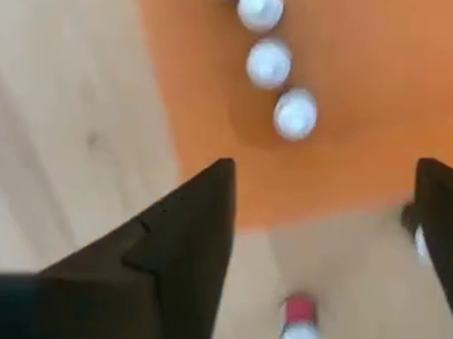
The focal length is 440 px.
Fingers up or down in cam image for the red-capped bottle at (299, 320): down
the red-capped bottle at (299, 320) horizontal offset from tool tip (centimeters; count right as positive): -0.8
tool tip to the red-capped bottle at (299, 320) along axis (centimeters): 6.6
